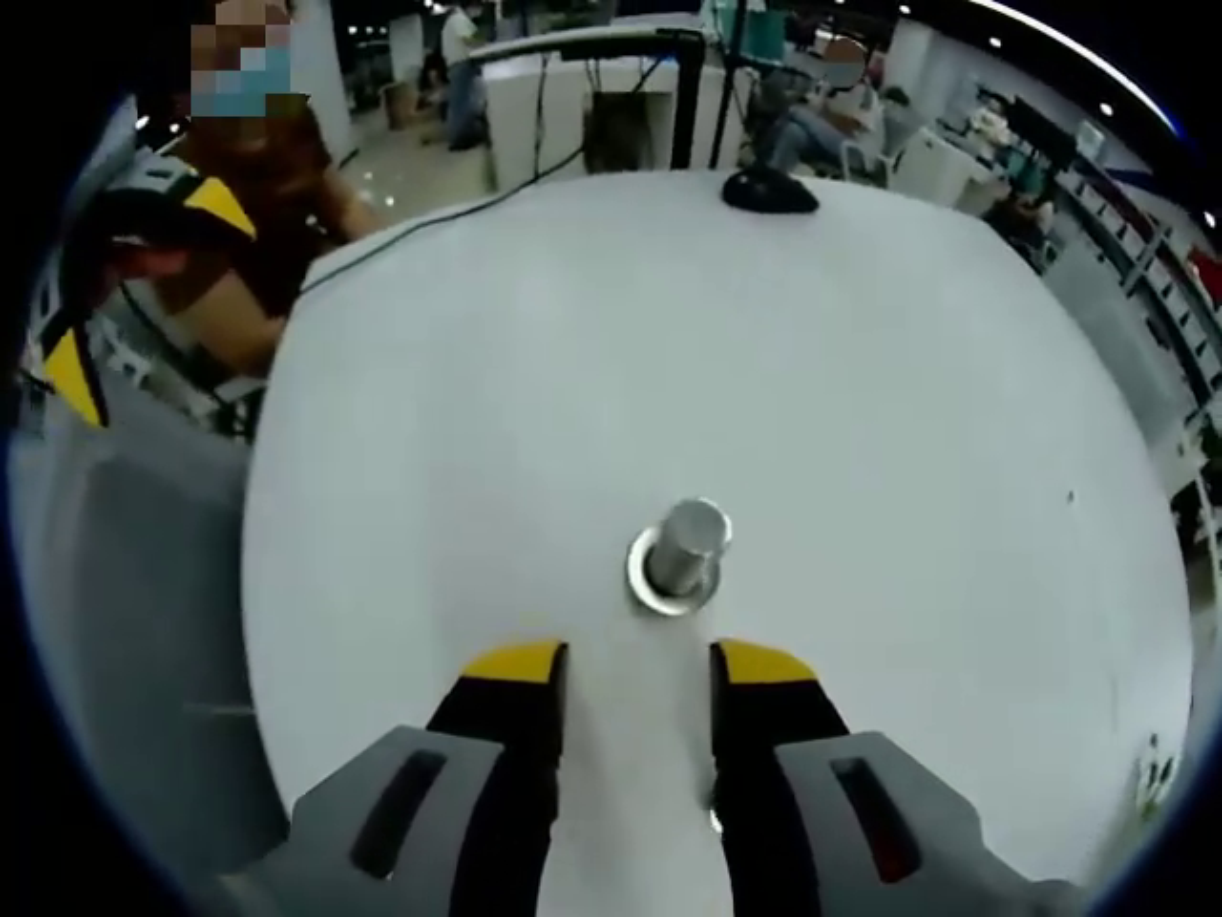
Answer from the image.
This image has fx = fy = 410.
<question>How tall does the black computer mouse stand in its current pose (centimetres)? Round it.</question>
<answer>Its top is 3 cm up.</answer>
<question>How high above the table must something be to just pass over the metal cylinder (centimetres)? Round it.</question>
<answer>Its top is 7 cm up.</answer>
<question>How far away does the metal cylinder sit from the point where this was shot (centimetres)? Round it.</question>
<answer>Its depth is about 10 cm.</answer>
